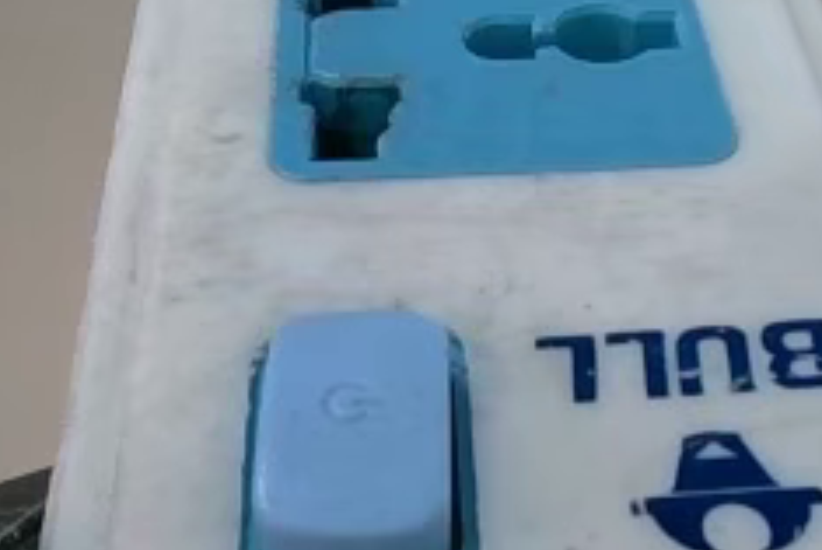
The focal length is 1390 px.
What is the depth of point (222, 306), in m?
0.08
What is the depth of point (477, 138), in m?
0.09
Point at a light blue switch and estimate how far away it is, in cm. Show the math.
Position in the image: (348, 495)
Opposite edges: (253, 451), (452, 451)
Apparent size = 452 - 253 = 199 px
True size: about 1.0 cm
Depth = focal length * true size / apparent size = 1390 * 1.0 / 199 = 7.0 cm
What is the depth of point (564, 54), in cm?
10.2
